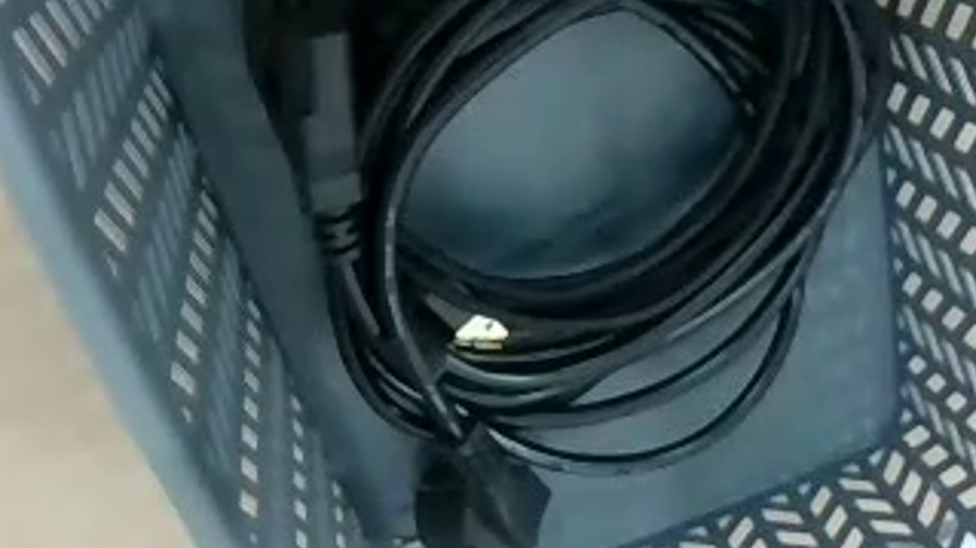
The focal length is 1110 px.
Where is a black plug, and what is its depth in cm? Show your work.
Position in the image: (481, 503)
Endpoints: (417, 497), (549, 497)
Size in pixels = 549 - 417 = 132 px
Real size ≈ 4.1 cm
Distance from the camera = focal length * real size / size in pixels = 1110 * 4.1 / 132 = 34.5 cm
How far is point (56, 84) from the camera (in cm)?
18.5
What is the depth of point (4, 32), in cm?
16.2
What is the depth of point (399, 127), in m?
0.277
